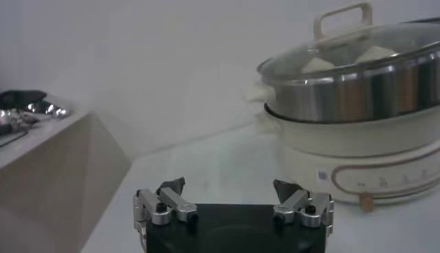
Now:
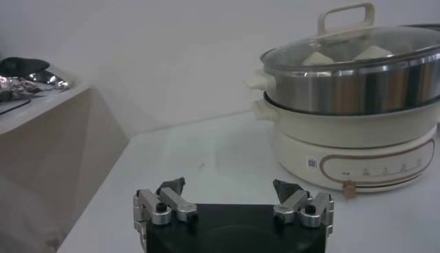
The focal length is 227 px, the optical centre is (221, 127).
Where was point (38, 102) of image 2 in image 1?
[36, 132]
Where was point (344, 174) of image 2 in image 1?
[359, 185]
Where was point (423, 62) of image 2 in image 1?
[433, 58]
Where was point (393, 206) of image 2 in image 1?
[418, 218]
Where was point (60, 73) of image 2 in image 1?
[58, 101]
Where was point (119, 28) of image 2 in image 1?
[114, 52]
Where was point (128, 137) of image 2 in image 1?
[130, 160]
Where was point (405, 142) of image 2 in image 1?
[422, 146]
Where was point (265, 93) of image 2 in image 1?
[266, 105]
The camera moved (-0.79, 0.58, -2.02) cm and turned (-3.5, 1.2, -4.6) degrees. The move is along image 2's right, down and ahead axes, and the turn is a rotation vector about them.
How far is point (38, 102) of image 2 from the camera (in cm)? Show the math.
Match in image 1: (36, 132)
Lens distortion: small
Corrected for the turn = (36, 132) rotated by (3.5, -1.2, 4.6) degrees = (28, 103)
Disparity in x = 28 - 38 = -10 px
Pixels from centre = 28 - 221 = -193 px
Depth = (focal length · move right - pixels from centre · move ahead) / disparity = (227 · (-0.79) - (-193) · (-2.02)) / (-10) = (-179.33 - 389.86) / (-10) = -569.19 / (-10) = 56.9 cm
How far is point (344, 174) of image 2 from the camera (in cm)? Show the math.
Match in image 1: (359, 185)
Lens distortion: small
Corrected for the turn = (359, 185) rotated by (3.5, -1.2, 4.6) degrees = (346, 180)
Disparity in y = 180 - 174 = 6 px, too small to triangulate
Depth by eye ≈ 35.5 cm
